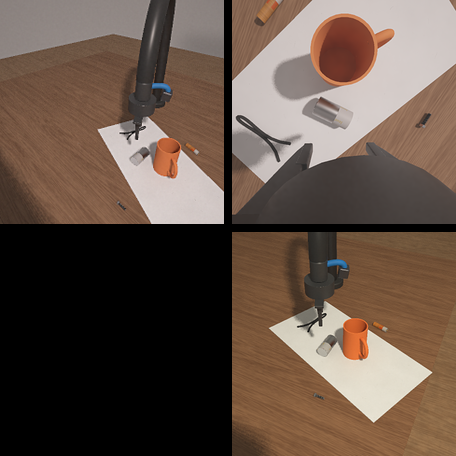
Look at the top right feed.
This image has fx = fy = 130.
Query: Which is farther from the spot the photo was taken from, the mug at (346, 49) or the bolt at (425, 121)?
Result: bolt
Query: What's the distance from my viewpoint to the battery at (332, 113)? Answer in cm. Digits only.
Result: 20.3
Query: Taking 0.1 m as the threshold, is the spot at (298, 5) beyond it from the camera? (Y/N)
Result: Y
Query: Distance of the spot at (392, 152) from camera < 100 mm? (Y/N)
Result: N
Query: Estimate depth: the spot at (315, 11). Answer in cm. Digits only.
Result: 20.3
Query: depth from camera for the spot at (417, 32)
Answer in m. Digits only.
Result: 0.228
